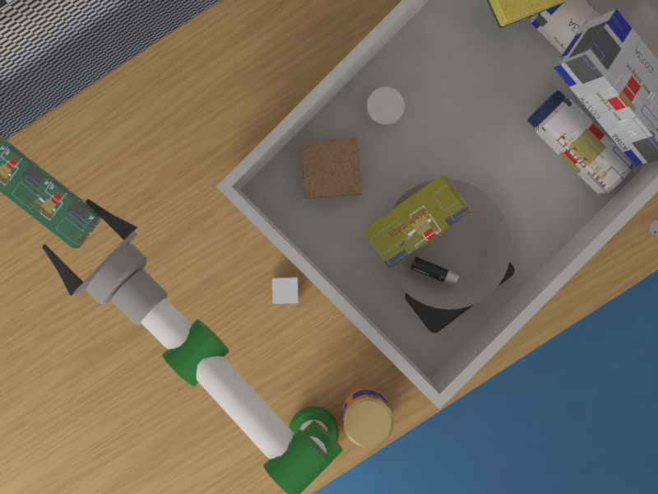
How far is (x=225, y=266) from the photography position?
1945 mm

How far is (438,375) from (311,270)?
26.6 centimetres

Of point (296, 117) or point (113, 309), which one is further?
point (113, 309)

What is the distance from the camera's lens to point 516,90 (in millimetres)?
1938

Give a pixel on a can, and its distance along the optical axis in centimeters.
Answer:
[368, 417], 182.5 centimeters

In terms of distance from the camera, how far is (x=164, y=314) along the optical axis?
1617mm

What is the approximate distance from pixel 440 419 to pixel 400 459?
10.8cm

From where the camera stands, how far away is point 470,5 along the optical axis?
76.24 inches

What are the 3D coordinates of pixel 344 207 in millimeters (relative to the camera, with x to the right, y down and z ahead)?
(21, -54, 1941)

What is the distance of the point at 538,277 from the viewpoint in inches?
74.88

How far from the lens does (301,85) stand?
1.941 meters

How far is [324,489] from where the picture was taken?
271.5 centimetres

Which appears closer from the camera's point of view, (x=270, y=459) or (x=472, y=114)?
(x=270, y=459)

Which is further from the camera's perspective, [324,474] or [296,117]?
[324,474]

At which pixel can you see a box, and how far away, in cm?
(331,168), 190.6 cm

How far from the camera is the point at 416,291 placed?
1889mm

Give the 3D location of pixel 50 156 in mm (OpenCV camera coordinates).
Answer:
(-387, -126, 1943)

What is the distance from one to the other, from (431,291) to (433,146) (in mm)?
204

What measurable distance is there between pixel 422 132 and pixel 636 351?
970 millimetres
